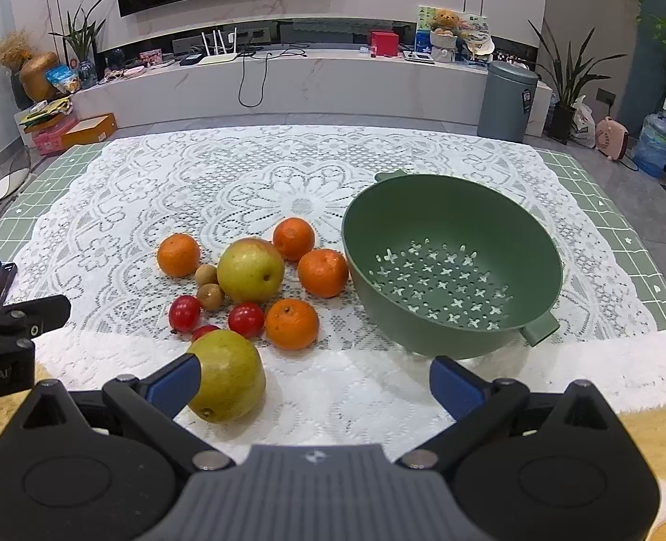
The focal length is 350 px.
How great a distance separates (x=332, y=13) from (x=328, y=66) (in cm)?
37.1

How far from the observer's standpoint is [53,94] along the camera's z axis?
1550mm

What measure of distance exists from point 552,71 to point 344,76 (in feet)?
4.052

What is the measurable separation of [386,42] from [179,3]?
117.0 cm

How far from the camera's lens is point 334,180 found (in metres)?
0.489

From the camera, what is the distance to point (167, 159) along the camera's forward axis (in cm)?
55.1

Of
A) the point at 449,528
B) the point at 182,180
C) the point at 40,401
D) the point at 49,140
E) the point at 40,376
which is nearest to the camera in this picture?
the point at 449,528

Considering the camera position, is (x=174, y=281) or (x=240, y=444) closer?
(x=240, y=444)

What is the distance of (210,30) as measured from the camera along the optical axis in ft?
5.128

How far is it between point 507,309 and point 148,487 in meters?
0.342

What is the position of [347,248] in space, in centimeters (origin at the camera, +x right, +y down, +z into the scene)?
(1.1, -1.6, 26.9)

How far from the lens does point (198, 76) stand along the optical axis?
154.9cm

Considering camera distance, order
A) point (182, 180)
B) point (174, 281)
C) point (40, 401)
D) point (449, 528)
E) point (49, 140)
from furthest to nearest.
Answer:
point (49, 140)
point (182, 180)
point (174, 281)
point (40, 401)
point (449, 528)

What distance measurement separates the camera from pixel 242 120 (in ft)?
5.470

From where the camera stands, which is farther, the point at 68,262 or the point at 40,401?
the point at 68,262

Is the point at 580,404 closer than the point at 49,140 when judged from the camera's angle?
Yes

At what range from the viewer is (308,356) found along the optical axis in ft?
0.970

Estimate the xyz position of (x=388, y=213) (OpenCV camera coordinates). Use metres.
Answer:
(0.057, -0.057, 0.355)

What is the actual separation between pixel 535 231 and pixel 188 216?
0.405 meters

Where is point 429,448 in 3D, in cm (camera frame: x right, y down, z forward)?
(1.9, 3.5, 6.2)

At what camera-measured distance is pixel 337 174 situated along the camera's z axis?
502 millimetres

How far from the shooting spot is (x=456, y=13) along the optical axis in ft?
4.717
